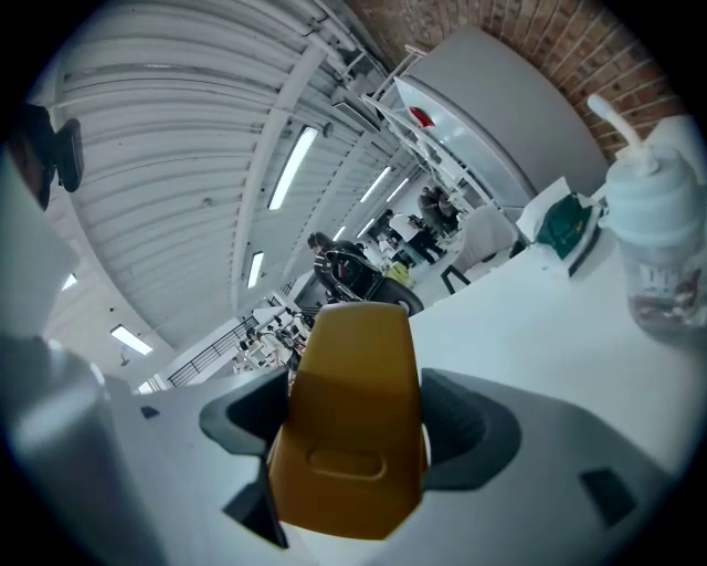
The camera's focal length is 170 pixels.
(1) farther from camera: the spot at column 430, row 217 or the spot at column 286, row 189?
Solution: the spot at column 430, row 217
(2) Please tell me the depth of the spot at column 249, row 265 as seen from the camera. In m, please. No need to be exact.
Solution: ~3.6 meters
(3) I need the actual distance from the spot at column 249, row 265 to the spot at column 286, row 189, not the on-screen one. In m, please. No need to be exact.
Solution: ~2.3 meters
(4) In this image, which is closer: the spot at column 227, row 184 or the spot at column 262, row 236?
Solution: the spot at column 227, row 184
